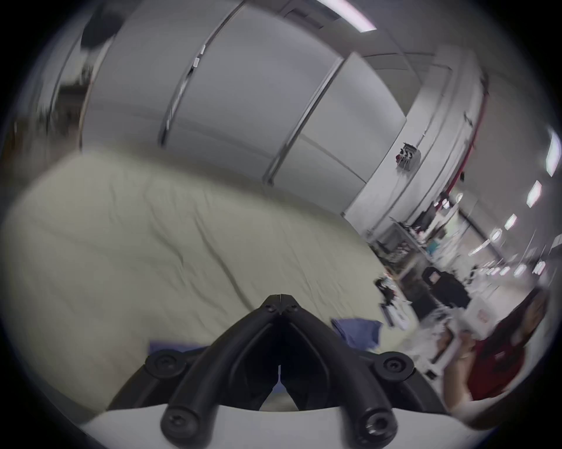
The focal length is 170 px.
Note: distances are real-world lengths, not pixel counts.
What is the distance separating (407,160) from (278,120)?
2042 millimetres

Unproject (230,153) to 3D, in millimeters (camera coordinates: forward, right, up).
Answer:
(1287, -426, 610)

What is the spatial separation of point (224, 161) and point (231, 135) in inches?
9.25

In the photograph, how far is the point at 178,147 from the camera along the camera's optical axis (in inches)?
43.29

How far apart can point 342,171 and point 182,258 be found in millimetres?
1790

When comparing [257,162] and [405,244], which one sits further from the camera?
[405,244]

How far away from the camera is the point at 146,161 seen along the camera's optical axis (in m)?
0.56

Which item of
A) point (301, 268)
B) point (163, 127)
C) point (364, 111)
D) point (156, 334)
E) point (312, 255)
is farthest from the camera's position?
point (364, 111)

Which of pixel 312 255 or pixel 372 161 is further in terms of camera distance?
pixel 372 161

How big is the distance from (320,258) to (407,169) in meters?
2.39

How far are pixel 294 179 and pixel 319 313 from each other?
1.37 metres

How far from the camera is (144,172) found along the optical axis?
49.1 cm

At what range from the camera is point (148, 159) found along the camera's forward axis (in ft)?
1.89

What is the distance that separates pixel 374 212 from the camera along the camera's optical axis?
2396 mm

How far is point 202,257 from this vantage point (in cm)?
38.5

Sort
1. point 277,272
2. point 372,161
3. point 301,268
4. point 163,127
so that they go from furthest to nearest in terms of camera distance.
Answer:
1. point 372,161
2. point 163,127
3. point 301,268
4. point 277,272

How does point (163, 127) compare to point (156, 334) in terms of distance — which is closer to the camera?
point (156, 334)

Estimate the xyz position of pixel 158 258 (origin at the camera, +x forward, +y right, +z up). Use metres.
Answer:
(0.306, -0.278, -0.076)

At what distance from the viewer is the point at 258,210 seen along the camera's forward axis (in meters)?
0.74

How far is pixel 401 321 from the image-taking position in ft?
2.10

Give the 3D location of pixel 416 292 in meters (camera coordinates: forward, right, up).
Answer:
(1.873, 2.097, -1.048)

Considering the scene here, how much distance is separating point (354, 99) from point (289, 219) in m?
1.42

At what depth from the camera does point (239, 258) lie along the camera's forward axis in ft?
1.50
